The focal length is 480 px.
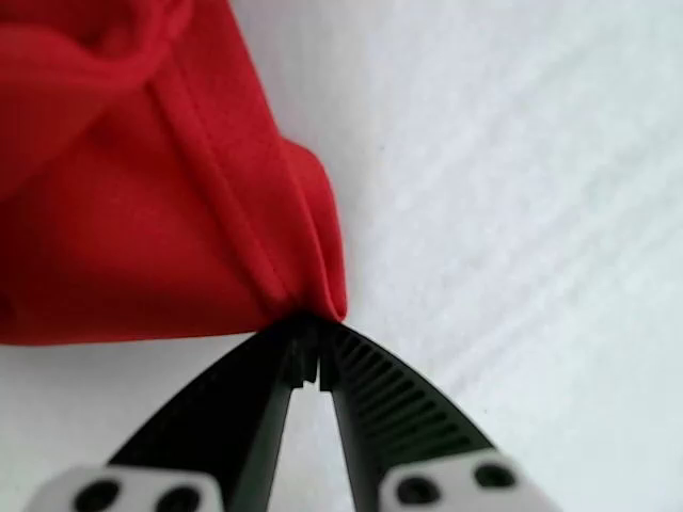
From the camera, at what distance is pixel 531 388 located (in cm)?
21.4

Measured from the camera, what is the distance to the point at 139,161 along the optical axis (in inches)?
4.72

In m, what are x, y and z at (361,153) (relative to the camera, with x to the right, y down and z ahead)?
(0.006, -0.032, 0.149)

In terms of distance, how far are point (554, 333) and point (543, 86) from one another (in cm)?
10.2

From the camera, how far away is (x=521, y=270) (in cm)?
18.2

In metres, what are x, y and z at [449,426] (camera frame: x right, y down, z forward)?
(0.020, 0.030, 0.087)

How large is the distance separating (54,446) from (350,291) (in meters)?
0.112

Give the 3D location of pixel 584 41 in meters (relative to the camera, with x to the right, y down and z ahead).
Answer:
(0.073, -0.065, 0.145)

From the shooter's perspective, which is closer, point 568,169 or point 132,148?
point 132,148

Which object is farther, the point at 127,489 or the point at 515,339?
the point at 515,339

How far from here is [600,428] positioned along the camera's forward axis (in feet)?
0.776

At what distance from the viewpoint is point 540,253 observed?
0.589ft

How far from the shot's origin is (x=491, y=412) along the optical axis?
0.218 m

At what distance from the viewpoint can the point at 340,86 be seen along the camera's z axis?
0.139 metres

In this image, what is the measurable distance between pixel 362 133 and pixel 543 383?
5.60 inches

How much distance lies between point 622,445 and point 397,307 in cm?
15.9

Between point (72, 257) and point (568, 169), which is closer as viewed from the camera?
point (72, 257)

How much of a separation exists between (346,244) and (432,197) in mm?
33

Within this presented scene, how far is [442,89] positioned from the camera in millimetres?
144

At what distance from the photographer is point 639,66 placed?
0.151 meters

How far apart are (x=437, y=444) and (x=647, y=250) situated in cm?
15.1

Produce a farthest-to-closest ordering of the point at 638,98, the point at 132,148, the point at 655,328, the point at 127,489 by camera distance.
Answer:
1. the point at 655,328
2. the point at 638,98
3. the point at 132,148
4. the point at 127,489

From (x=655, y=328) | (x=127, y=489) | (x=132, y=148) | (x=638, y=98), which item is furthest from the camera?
(x=655, y=328)
